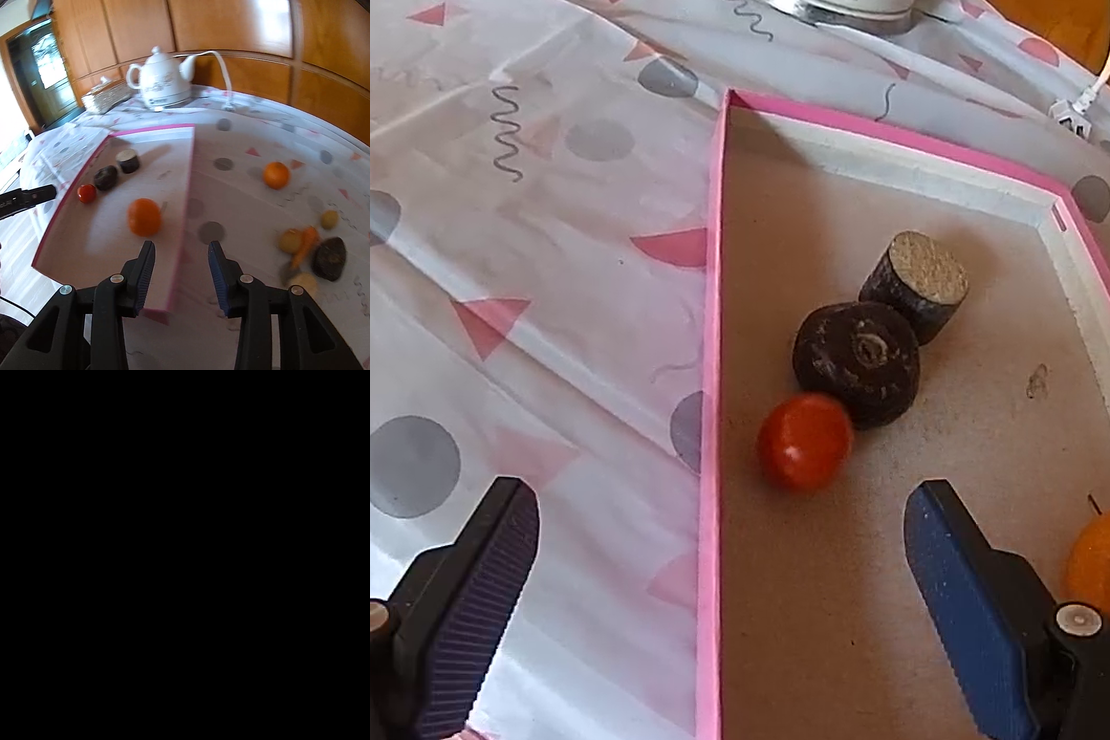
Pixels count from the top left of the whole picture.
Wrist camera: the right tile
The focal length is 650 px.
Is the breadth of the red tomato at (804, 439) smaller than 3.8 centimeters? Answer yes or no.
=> yes
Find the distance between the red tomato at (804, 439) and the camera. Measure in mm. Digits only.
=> 172
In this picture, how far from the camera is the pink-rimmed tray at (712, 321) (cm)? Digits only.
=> 18.5
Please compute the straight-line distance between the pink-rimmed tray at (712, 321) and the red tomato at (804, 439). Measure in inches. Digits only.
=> 1.7
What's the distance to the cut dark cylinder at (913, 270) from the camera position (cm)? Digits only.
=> 22.3
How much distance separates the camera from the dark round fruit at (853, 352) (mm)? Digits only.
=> 197
